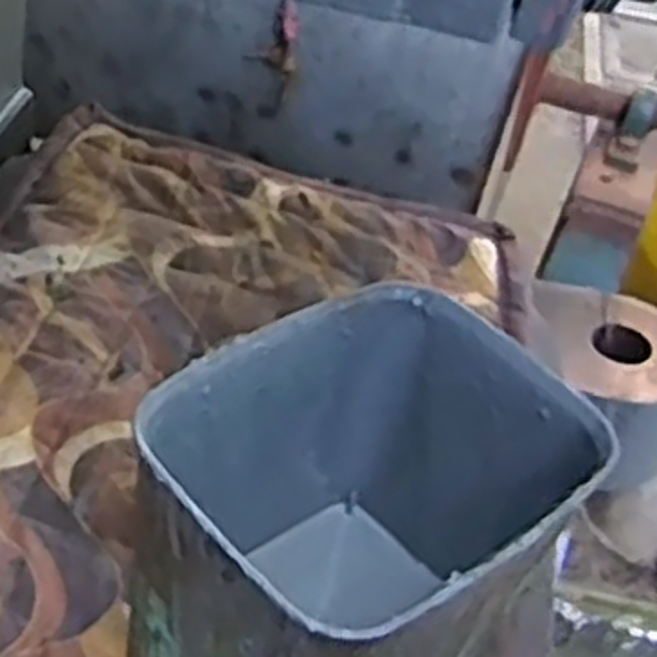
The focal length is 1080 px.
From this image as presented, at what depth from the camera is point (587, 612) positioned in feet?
4.551

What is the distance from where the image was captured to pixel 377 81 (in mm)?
1078

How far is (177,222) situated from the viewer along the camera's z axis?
0.710 metres

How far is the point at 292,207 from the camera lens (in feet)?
2.483

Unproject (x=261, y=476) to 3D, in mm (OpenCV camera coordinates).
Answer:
(-30, 64, 473)

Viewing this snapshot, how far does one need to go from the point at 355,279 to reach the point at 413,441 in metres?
0.236

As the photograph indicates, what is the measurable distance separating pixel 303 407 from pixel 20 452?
17.0 centimetres

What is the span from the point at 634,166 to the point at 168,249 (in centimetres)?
68.9

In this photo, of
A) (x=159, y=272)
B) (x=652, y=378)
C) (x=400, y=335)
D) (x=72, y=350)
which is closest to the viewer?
(x=400, y=335)

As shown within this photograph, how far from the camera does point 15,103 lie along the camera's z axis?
792 mm

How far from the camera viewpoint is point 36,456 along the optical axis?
0.549 meters

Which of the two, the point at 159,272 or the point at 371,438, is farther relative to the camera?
the point at 159,272

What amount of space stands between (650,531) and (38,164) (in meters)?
0.972

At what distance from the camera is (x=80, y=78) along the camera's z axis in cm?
118.5

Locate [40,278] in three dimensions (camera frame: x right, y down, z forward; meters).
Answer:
(-0.174, -0.030, 0.636)

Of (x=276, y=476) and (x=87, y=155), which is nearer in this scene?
(x=276, y=476)

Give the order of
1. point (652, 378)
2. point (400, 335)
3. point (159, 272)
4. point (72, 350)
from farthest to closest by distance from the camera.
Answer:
1. point (652, 378)
2. point (159, 272)
3. point (72, 350)
4. point (400, 335)

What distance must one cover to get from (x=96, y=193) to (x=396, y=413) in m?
0.313

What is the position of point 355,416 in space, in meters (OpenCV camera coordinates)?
(0.012, 0.040, 0.507)

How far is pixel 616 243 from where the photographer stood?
1.172 meters

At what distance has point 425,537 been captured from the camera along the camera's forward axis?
0.511 metres

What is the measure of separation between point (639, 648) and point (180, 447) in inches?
44.76

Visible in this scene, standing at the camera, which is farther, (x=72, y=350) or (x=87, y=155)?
(x=87, y=155)
